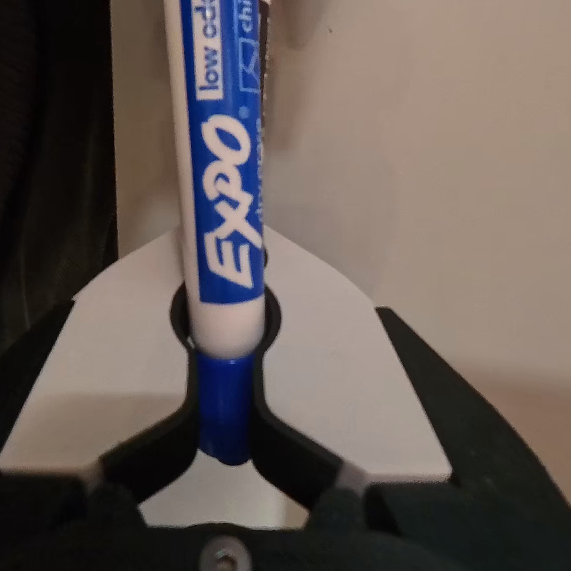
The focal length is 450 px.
Question: how far away is the blue marker seen at <214, 78> from the camera in this shot
[1] 1.9in [2] 3.0in
Answer: [2] 3.0in

Question: What's the camera's distance to the spot at <474, 235>?
[1] 2.6in [2] 1.6in [3] 7.4in [4] 4.4in
Answer: [3] 7.4in

Question: How far is the spot at <378, 221> away from the blue marker seen at <214, 78>?
[1] 4.7in [2] 7.4in
Answer: [1] 4.7in

Question: Give me the range from the camera to the spot at <276, 65>.
[1] 2.8in [2] 4.3in [3] 10.4in [4] 6.7in
Answer: [4] 6.7in

Question: Could you estimate how far the spot at <449, 18> is from the camera?
[1] 12.3in [2] 6.5in
Answer: [2] 6.5in

Question: Can you tell how far the spot at <492, 292> is from the camera?
[1] 11.7in [2] 7.6in
Answer: [2] 7.6in

Question: Is the spot at <378, 221> less than 18in away from where the picture was taken?
[1] Yes [2] No
Answer: [1] Yes

